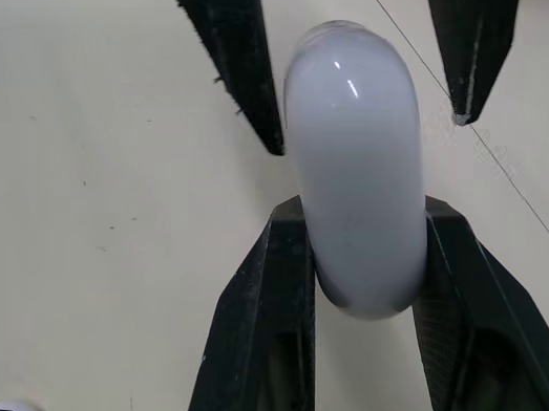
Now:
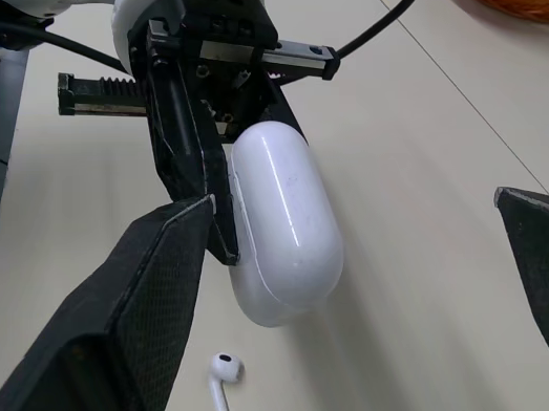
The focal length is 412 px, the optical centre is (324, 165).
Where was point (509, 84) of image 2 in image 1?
hidden
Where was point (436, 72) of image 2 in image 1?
out of view
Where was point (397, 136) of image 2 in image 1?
hidden
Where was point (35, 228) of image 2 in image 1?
out of view
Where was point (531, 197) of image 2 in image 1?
on the gripper
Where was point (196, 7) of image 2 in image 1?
moved
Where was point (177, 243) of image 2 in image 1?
on the gripper
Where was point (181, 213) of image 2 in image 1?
on the gripper
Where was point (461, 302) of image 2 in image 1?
hidden
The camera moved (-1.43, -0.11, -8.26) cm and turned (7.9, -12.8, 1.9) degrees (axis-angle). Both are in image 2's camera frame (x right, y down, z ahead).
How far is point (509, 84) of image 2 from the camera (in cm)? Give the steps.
In image 1: hidden, so can't triangulate
Depth: about 38.3 cm
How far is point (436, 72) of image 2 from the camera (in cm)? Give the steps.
In image 1: out of view, so can't triangulate
Depth: about 39.4 cm
